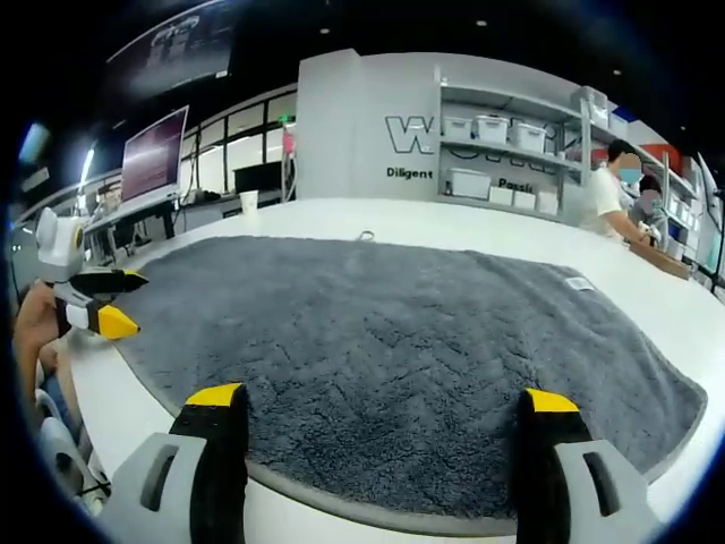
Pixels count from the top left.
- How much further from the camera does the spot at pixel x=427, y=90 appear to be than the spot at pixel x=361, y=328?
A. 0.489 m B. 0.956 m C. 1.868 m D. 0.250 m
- C. 1.868 m
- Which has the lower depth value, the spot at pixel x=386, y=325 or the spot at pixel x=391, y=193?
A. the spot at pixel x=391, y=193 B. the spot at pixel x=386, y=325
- B. the spot at pixel x=386, y=325
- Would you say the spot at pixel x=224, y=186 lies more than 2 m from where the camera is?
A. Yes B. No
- A. Yes
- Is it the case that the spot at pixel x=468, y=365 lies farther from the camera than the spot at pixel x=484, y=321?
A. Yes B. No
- B. No
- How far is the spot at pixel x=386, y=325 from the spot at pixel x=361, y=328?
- 0.018 m
